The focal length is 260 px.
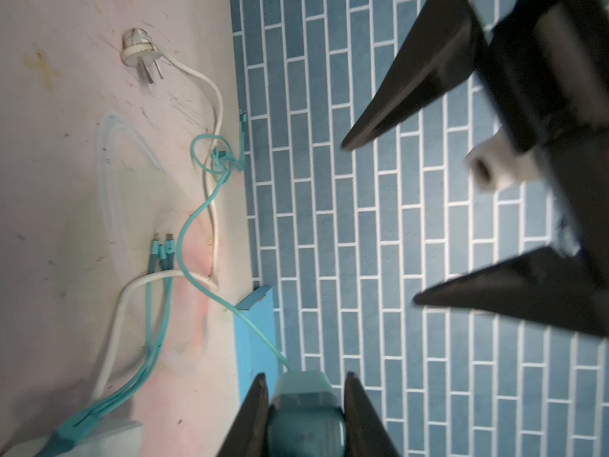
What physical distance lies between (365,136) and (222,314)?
34.8cm

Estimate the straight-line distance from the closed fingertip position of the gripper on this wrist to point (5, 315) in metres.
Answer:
0.178

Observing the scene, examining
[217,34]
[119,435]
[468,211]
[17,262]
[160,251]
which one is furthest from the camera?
[468,211]

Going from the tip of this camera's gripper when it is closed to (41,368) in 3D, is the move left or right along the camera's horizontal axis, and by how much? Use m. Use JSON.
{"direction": "left", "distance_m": 0.167}

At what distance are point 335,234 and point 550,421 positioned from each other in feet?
1.648

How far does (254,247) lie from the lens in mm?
542

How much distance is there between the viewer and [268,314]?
516 millimetres

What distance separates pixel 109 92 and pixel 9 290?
16.1 centimetres

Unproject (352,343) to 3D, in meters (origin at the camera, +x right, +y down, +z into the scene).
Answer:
(0.097, 0.220, 0.520)

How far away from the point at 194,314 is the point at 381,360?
1.243 ft

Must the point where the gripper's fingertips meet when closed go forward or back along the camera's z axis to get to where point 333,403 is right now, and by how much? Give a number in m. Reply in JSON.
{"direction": "back", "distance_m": 0.020}

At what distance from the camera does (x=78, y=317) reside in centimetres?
18.3

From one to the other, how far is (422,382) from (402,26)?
2.027ft

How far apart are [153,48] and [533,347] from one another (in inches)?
27.27

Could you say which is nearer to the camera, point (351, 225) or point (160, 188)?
point (160, 188)

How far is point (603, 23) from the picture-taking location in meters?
0.082

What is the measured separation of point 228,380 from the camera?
1.303 feet

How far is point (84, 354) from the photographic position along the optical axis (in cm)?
18.5

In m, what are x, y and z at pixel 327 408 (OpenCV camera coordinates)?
(0.006, 0.048, 0.072)

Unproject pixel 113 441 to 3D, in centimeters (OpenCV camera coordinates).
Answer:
(-13.2, 13.7, 17.0)

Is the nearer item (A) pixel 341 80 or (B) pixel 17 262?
(B) pixel 17 262

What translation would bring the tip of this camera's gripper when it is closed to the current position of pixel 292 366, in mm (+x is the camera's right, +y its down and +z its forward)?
(-24, 224, 452)

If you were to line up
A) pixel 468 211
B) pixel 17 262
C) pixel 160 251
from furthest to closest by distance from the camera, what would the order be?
pixel 468 211, pixel 160 251, pixel 17 262

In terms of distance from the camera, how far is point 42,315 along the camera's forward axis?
160mm

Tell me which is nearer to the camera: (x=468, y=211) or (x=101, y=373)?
(x=101, y=373)

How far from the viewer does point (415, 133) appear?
1.558 feet

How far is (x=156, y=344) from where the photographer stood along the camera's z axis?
0.783ft
